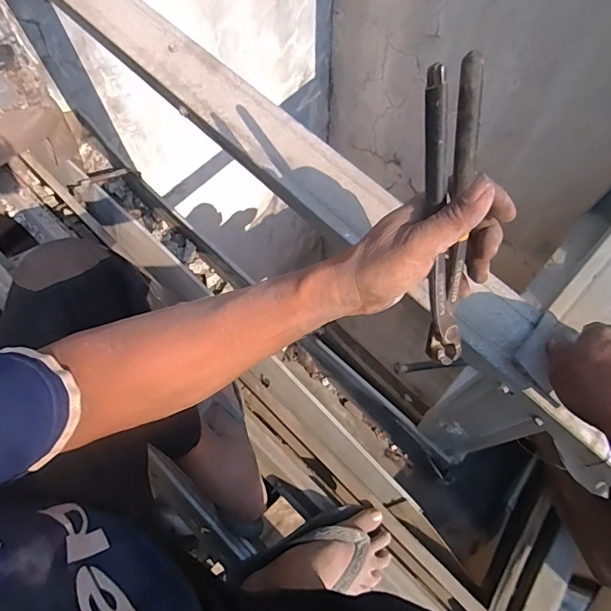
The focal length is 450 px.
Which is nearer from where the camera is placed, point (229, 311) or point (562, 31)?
point (229, 311)

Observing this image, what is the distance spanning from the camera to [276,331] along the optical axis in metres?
0.34

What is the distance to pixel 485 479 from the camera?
89.5 centimetres

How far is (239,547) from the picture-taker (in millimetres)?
635

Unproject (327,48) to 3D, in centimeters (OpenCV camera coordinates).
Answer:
(8.3, -98.5, 172.4)

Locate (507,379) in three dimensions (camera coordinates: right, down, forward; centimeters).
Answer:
(19.1, 7.0, 42.6)

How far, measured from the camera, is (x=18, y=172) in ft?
3.36

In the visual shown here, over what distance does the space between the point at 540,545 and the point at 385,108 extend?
1.55 meters

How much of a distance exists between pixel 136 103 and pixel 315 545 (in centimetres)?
120.6

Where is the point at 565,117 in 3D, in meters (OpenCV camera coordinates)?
(0.752, -0.543, 1.298)

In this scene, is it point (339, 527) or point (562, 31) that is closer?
point (339, 527)

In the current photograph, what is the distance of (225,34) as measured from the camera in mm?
1304

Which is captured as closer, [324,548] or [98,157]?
[324,548]

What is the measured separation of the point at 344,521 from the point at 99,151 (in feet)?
3.37

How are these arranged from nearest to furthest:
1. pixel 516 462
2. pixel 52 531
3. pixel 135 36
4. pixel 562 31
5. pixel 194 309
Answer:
pixel 52 531 → pixel 194 309 → pixel 135 36 → pixel 516 462 → pixel 562 31

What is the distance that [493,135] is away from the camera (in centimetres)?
147.7

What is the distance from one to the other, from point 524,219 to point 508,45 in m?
0.58

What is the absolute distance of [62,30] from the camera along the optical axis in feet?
3.15

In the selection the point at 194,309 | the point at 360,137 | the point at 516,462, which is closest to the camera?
the point at 194,309

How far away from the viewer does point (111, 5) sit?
24.07 inches

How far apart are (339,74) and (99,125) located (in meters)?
1.03

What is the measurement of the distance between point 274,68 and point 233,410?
4.432 feet

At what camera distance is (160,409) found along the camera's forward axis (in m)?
0.36
